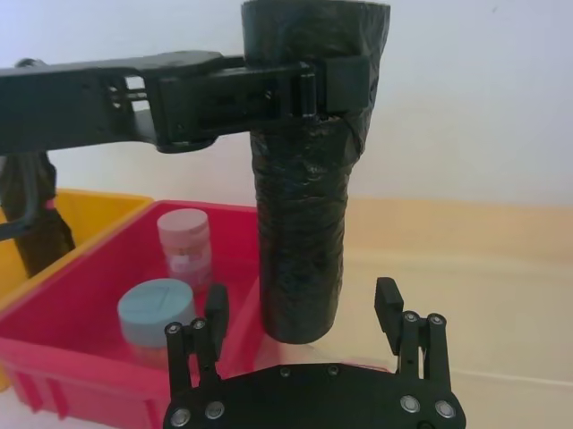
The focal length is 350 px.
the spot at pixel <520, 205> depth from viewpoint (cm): 42.2
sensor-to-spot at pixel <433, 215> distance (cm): 41.4
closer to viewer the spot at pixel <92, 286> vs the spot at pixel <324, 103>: spot at pixel <324, 103>
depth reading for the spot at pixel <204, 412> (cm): 10.0
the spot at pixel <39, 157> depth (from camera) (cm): 34.7
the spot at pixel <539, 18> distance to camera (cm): 34.0
